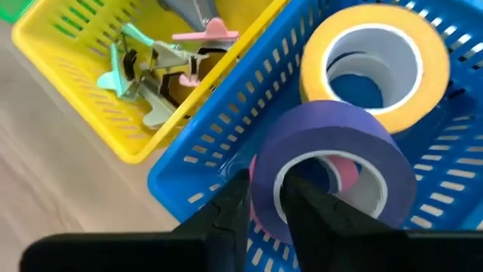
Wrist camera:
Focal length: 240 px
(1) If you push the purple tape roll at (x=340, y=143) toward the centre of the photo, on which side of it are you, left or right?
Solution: Right.
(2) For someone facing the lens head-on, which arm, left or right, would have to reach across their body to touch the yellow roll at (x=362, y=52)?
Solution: Right.
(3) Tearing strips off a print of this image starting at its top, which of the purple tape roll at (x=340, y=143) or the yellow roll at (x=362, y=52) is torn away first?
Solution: The yellow roll.
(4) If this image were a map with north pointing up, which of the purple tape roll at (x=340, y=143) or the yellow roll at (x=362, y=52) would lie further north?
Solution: The yellow roll.
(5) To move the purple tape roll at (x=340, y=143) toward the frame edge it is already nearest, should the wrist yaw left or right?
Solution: Left.
